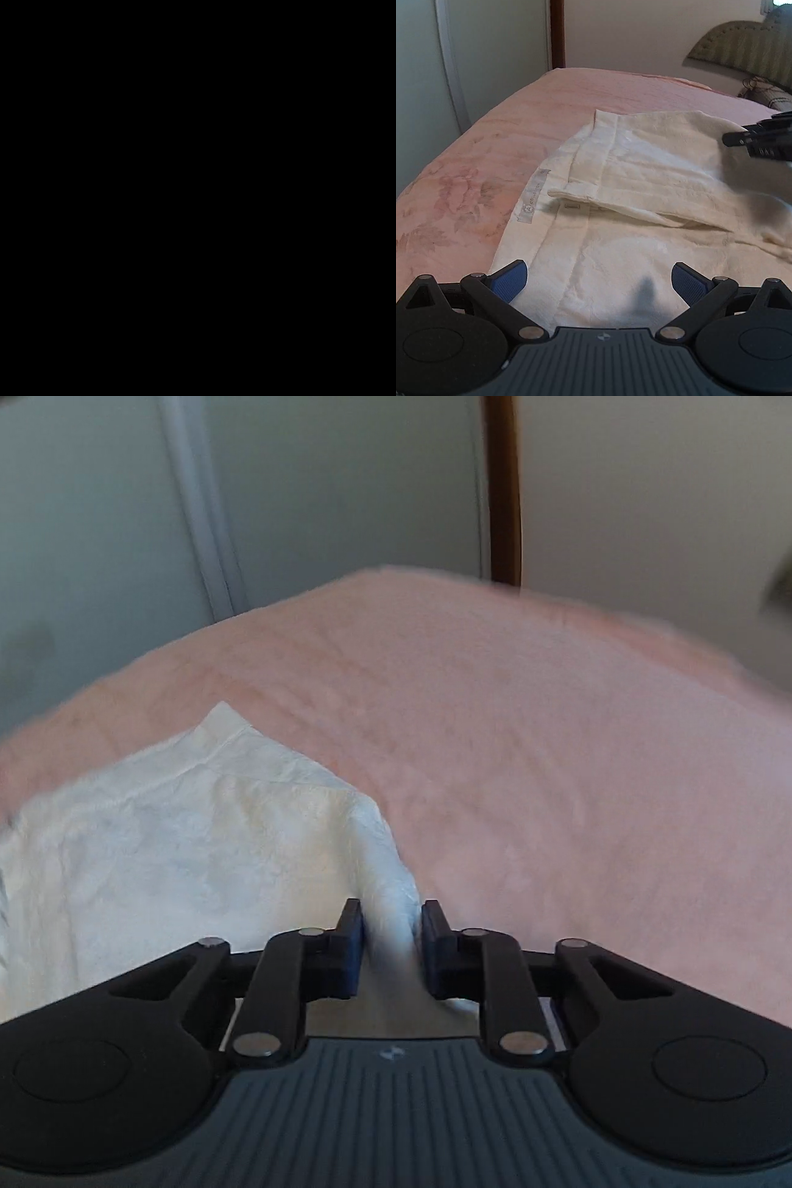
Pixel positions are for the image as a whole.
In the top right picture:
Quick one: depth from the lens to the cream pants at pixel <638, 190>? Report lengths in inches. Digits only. 9.1
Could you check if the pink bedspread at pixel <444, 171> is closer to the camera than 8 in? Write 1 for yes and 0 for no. 0
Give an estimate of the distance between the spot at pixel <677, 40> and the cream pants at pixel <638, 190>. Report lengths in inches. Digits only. 50.6
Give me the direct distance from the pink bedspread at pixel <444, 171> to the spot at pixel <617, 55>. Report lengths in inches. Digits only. 51.6
